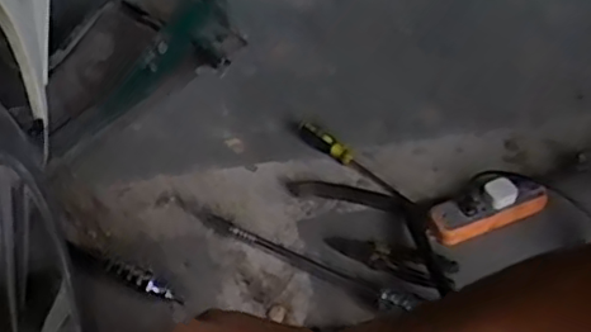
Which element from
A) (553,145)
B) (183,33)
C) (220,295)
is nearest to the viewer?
(220,295)

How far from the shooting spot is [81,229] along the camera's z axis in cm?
123.5

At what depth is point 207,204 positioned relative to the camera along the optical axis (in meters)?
1.274

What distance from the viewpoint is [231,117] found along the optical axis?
5.148ft

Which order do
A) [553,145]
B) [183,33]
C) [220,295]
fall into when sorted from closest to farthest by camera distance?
[220,295] → [553,145] → [183,33]

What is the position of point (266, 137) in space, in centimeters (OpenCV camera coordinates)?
(-5.5, -5.5, 140.7)

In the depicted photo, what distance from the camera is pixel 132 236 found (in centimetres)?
125.2

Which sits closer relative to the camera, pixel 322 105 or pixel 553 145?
pixel 553 145

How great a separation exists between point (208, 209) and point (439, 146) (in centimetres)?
43.4

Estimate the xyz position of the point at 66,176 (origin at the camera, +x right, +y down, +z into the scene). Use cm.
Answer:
(-42.1, 2.0, 133.1)

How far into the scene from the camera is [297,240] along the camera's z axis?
1211 millimetres

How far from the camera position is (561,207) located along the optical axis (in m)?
1.141

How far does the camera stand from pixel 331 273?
1139mm

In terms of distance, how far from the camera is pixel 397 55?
1.801 meters

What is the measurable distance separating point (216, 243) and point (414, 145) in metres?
0.414

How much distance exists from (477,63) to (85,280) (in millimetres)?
967

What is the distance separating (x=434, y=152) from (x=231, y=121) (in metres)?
0.457

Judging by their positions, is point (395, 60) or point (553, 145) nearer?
point (553, 145)

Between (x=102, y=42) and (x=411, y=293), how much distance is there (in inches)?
30.57

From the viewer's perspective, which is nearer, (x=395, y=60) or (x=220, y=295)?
(x=220, y=295)

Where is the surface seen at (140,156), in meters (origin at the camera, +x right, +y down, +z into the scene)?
(-0.326, -0.020, 1.524)

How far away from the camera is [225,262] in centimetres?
118.5

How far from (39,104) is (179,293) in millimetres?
381
